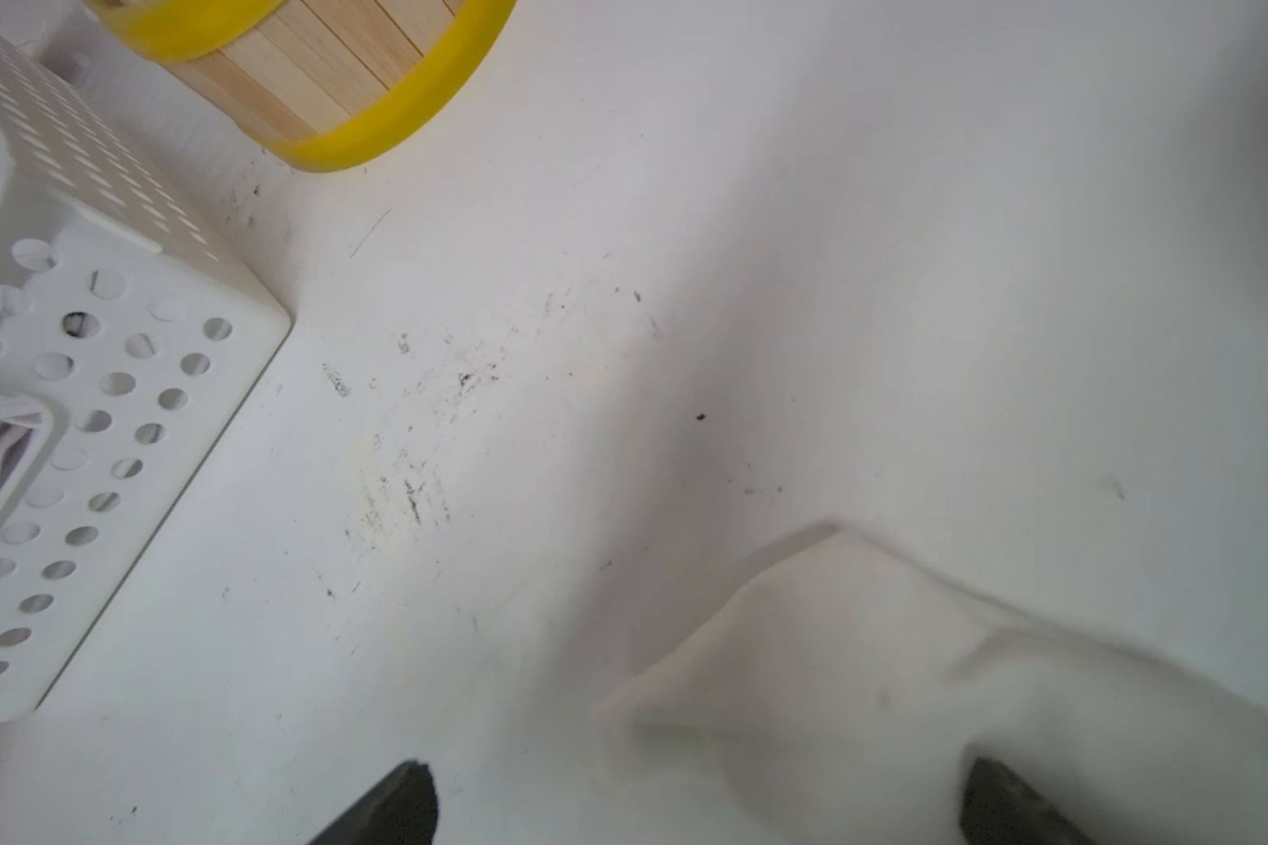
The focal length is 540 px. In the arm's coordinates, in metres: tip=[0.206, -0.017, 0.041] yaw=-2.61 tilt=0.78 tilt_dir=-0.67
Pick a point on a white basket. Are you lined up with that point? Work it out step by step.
White basket: at (54, 230)
Where the gripper would land, going straight down: (748, 750)
Offset right in the picture ≈ -0.178 m
Offset up in the picture ≈ 0.125 m
Picture right, in the arm's axes = (cos(yaw), sin(yaw)) = (cos(-2.61), sin(-2.61)) = (-0.862, -0.507)
Picture up, in the arm's axes = (-sin(yaw), cos(yaw)) = (0.507, -0.862)
Move = offset right * picture right + offset up * picture up = -0.178 * (-0.862, -0.507) + 0.125 * (0.507, -0.862) = (0.217, -0.018) m
Target = tip + move = (0.206, -0.017) + (0.217, -0.018) = (0.423, -0.035) m
Length of the move = sqrt(0.217^2 + (-0.018)^2) = 0.218 m
Lined up (within 0.02 m)? 0.218 >= 0.02, so no
